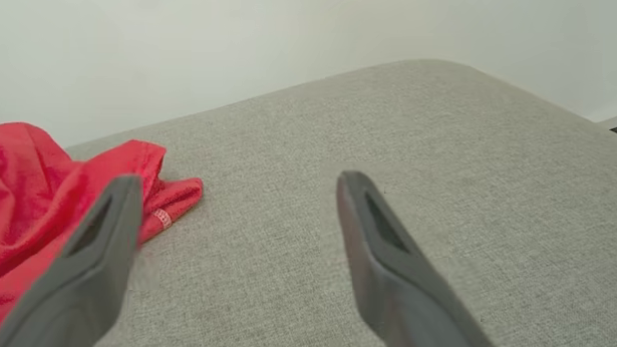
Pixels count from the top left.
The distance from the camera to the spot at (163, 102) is 63.5 cm.
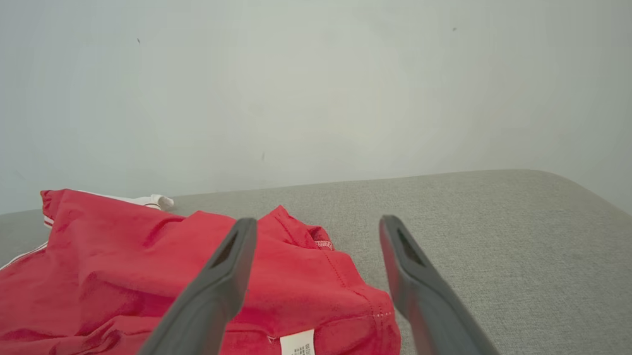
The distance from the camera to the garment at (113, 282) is 24.5 cm.
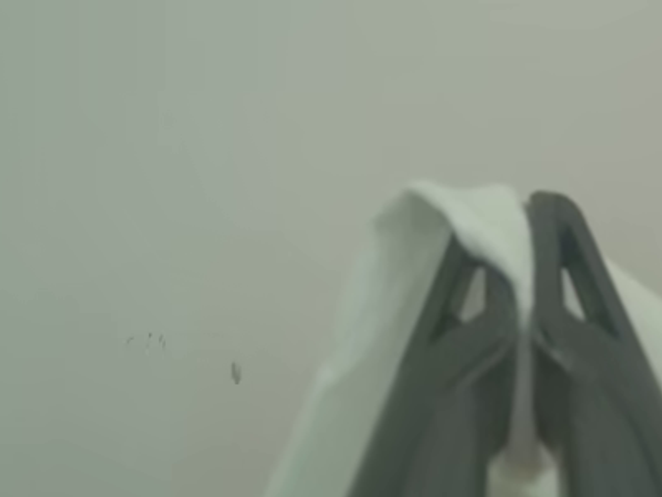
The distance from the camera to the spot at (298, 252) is 34.4 cm.
